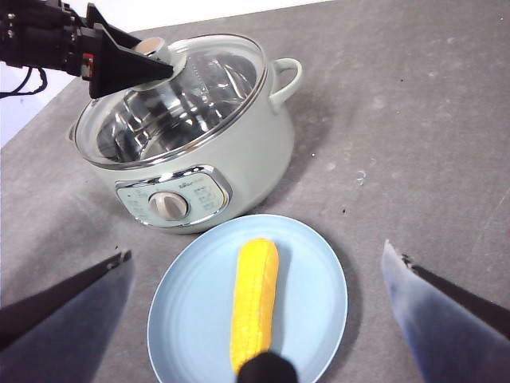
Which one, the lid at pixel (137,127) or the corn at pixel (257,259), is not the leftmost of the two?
the corn

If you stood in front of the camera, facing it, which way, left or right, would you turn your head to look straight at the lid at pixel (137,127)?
right

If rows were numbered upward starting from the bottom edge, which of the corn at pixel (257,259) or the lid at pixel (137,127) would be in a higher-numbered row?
the lid

